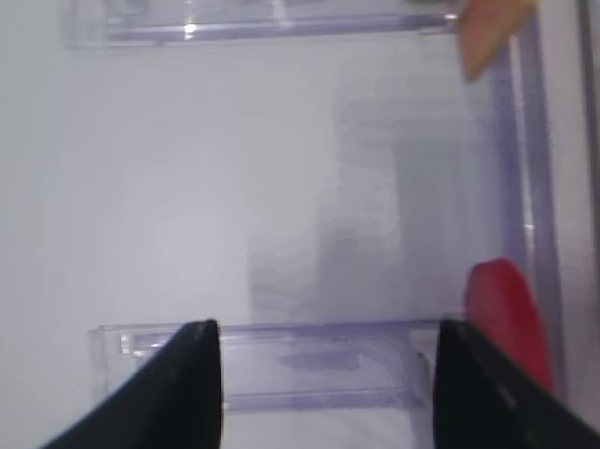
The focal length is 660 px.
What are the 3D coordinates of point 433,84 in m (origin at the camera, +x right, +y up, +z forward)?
(0.054, 0.056, 0.262)

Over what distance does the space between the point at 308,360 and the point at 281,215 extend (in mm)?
60

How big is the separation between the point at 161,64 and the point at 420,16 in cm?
10.6

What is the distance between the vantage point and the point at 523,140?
0.856 ft

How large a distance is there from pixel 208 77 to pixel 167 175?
43 mm

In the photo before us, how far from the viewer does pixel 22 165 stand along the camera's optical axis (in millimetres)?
270

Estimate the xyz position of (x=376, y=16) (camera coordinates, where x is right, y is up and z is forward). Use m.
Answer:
(0.031, 0.083, 0.261)

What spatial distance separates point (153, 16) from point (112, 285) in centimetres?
10.9

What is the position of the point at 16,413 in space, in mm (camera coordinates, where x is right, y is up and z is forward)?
(-113, -75, 274)

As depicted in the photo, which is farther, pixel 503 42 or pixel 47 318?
pixel 47 318

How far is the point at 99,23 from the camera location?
26.6 centimetres

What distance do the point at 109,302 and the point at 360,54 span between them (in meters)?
0.14

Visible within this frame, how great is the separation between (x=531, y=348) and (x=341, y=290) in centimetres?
9.3

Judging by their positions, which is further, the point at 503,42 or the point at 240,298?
the point at 240,298

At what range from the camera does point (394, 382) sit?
267 mm

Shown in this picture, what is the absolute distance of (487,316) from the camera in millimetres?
216

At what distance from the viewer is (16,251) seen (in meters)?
0.27

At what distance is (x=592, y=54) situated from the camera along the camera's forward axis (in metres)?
0.26

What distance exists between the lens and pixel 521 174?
0.858 ft

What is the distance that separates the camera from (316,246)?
0.27 m

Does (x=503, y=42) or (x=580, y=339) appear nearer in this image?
(x=503, y=42)
